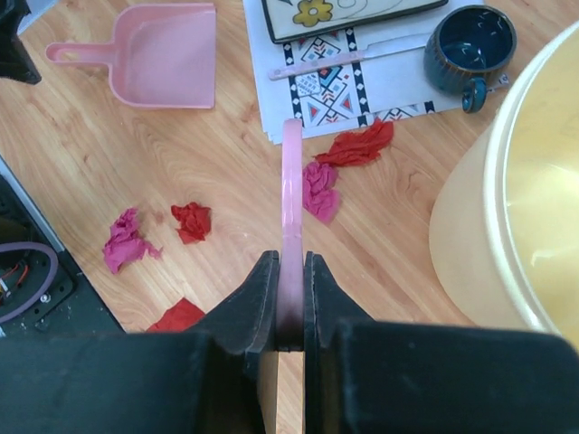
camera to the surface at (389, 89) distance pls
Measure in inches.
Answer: Close to 17.7 in.
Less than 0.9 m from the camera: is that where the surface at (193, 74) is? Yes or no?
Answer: yes
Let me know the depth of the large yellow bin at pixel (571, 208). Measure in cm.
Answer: Depth: 39.8 cm.
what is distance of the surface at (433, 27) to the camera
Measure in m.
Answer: The surface at (433, 27) sits about 0.452 m away.
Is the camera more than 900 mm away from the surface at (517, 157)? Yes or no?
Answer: no
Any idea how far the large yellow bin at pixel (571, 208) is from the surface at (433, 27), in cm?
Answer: Just about 25.3 cm.
